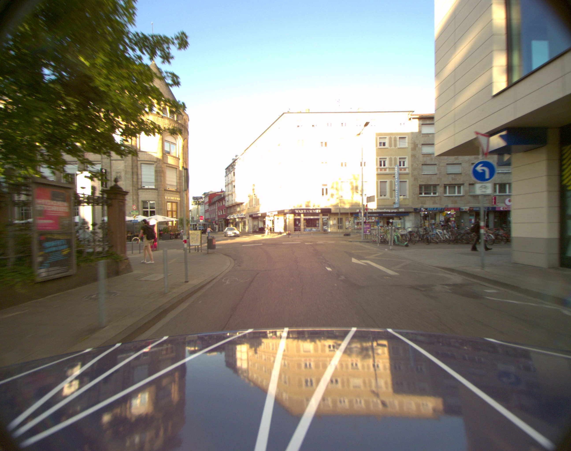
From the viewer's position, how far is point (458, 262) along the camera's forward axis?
7.37 metres

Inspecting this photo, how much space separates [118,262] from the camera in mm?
5693

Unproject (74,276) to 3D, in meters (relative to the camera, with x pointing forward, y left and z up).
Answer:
(4.53, 4.79, -1.09)

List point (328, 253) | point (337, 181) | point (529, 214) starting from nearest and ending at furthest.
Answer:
point (529, 214) < point (328, 253) < point (337, 181)

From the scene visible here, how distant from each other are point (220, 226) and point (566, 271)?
6581cm

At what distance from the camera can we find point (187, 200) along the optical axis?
3565 cm

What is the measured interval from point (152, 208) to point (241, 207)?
726 inches

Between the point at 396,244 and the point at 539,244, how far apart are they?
6869 mm

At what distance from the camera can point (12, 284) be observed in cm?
359

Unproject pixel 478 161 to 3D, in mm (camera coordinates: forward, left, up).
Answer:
(28647, -27449, 9423)

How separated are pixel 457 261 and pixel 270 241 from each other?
1329 cm

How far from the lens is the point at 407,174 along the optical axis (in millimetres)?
28822

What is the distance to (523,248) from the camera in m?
5.88

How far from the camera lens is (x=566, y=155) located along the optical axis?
5249 millimetres

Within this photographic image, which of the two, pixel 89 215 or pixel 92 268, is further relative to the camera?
pixel 89 215

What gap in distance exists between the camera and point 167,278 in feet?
20.3

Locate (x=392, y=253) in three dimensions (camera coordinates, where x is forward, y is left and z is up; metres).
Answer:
(10.60, -5.58, -1.34)

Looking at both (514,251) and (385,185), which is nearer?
(514,251)

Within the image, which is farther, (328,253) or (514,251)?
(328,253)

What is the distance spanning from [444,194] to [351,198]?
13.5 metres

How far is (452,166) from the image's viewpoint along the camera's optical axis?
28909 millimetres

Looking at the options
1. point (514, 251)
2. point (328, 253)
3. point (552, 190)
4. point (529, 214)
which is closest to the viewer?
point (552, 190)

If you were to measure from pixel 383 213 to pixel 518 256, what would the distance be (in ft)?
77.9
